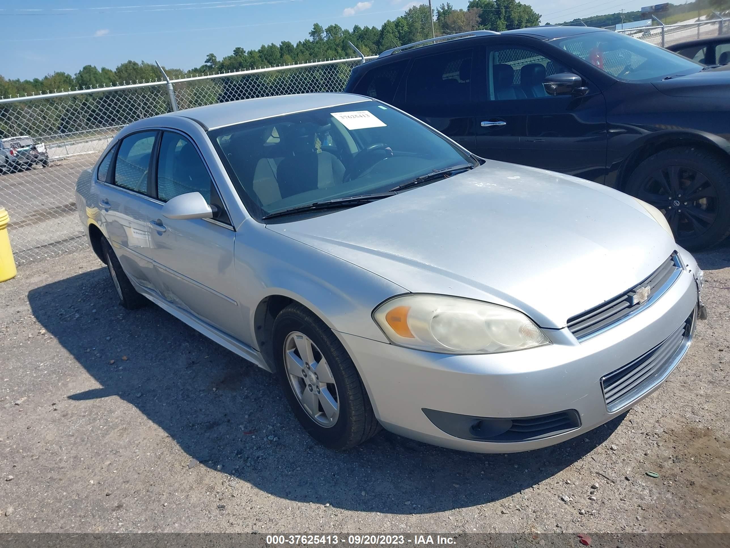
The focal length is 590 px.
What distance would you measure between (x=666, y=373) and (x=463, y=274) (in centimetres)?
105

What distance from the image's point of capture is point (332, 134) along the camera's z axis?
3.80 meters

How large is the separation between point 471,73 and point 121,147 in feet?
10.8

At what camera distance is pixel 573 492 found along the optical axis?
2535 millimetres

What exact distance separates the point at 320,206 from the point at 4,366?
3042 mm

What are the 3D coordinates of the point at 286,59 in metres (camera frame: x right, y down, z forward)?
(-6.83, -18.63, 51.78)

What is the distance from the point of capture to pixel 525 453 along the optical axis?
283cm

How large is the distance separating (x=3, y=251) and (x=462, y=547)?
20.7ft

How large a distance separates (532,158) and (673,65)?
151 cm

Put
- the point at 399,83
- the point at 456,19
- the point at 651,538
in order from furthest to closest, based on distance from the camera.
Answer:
the point at 456,19, the point at 399,83, the point at 651,538

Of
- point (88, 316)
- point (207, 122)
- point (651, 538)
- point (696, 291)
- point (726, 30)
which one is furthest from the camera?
point (726, 30)

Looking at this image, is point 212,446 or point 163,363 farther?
point 163,363

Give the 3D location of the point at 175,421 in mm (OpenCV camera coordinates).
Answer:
(-1111, 865, 3486)

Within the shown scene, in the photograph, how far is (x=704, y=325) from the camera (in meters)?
3.74

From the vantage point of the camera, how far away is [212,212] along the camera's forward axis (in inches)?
129

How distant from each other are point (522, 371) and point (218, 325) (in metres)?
2.06

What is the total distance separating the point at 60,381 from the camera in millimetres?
4172

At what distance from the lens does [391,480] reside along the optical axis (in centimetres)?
274

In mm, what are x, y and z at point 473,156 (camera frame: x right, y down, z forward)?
(743, -799, 4055)

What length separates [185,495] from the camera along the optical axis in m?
2.83

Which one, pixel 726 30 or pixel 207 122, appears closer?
pixel 207 122

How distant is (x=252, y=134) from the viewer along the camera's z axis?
3.62 meters

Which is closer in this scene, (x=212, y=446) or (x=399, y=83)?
(x=212, y=446)
